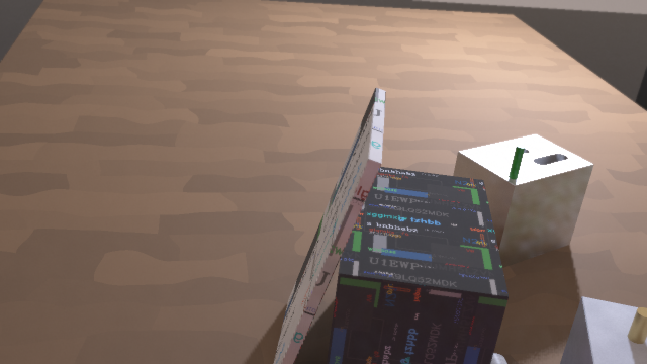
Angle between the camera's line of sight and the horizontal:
28°
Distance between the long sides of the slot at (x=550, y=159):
0.5 inches
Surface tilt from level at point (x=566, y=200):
90°
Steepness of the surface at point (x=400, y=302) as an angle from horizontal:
90°
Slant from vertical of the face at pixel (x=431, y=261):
90°
